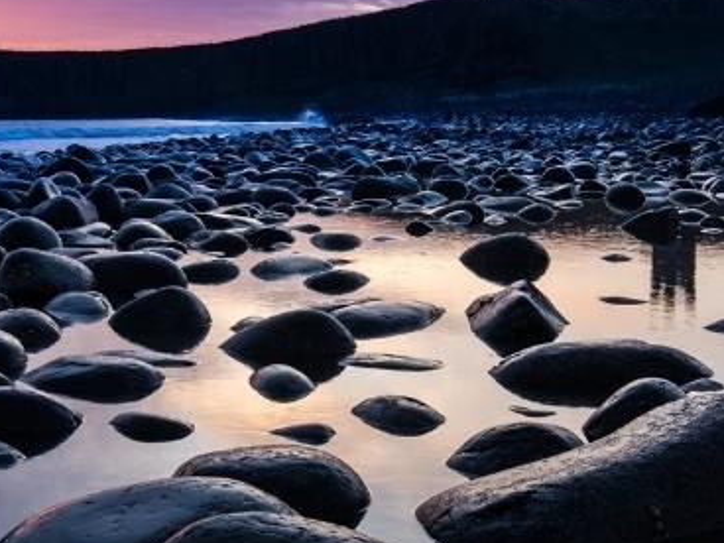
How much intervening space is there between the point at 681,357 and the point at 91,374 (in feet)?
6.07

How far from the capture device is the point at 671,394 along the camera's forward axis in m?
3.25

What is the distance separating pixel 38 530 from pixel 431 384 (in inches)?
69.3

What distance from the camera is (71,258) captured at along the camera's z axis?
19.0 ft

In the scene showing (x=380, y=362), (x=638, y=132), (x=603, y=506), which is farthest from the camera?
(x=638, y=132)

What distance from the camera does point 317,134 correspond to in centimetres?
3673

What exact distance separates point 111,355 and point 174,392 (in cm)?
37

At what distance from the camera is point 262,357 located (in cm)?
420

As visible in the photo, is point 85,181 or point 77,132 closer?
point 85,181

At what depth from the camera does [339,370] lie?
4012 mm

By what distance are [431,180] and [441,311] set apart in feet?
26.1

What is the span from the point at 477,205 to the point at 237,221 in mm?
2098

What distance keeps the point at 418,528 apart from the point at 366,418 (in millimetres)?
842

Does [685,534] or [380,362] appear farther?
[380,362]

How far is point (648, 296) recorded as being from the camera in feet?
18.4

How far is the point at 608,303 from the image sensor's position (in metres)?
5.39

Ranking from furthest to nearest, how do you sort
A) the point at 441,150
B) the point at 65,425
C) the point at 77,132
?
1. the point at 77,132
2. the point at 441,150
3. the point at 65,425

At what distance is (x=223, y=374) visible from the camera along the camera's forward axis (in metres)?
3.99

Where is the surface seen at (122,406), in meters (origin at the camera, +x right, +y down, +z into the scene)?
(-0.72, 0.41, 3.60)

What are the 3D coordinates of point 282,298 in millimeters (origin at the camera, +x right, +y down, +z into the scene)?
(-370, 124, 5583)

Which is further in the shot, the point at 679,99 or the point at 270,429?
the point at 679,99

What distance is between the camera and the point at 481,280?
20.2ft

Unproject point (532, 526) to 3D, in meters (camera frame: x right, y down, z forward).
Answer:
(0.34, 0.51, 2.40)
